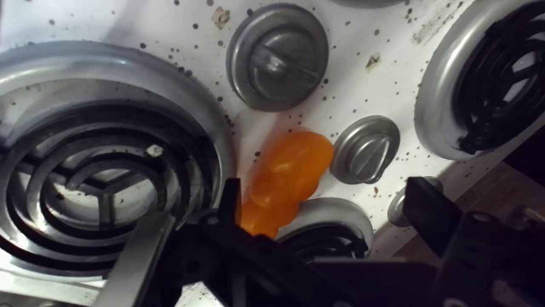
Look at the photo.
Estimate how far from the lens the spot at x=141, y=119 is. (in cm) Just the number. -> 13.7
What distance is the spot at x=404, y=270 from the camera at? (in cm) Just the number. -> 9.1
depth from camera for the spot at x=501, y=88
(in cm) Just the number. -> 20.7
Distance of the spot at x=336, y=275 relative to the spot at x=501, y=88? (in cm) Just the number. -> 19.7
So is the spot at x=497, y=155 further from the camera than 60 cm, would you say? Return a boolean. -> False
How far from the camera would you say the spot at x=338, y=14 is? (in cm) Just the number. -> 15.5
